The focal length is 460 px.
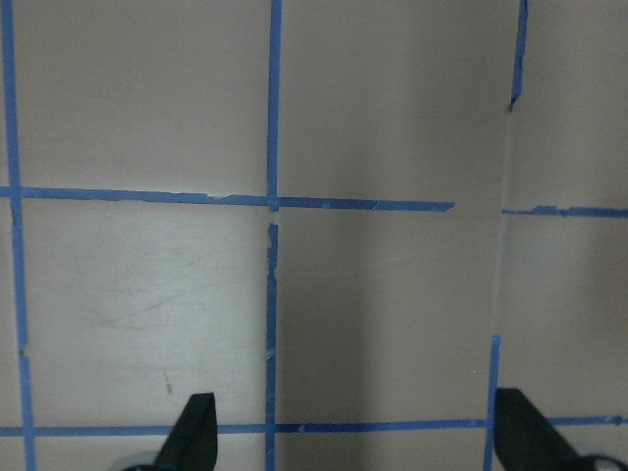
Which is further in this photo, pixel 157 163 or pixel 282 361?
pixel 282 361

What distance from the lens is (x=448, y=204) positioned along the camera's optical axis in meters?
0.46

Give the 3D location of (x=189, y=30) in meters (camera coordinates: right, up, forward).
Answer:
(-0.120, 0.185, 0.414)

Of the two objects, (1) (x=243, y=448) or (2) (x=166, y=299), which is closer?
(2) (x=166, y=299)

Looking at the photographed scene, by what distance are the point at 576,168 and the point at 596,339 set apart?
189 millimetres

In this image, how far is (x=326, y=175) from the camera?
44.5 cm

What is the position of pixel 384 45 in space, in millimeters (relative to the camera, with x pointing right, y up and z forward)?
(59, 179, 433)

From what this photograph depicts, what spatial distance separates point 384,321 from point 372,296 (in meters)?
0.03

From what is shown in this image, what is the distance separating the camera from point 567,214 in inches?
18.72

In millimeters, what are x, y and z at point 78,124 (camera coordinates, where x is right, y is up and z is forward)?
(-222, 101, 416)

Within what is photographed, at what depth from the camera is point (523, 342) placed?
1.610 feet

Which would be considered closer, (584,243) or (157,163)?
(157,163)

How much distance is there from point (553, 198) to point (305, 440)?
1.180ft

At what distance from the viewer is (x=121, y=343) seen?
1.468 ft

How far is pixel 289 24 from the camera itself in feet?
1.38

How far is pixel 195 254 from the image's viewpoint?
1.453 feet

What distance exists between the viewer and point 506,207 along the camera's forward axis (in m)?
0.47

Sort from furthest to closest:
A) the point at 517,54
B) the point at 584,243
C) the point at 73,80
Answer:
1. the point at 584,243
2. the point at 517,54
3. the point at 73,80

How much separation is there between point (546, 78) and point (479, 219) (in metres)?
0.15

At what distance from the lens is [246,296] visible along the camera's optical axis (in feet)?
1.49

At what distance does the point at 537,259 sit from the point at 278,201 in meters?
0.28

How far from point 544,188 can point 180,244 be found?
14.54 inches

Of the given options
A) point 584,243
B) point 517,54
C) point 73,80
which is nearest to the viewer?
point 73,80
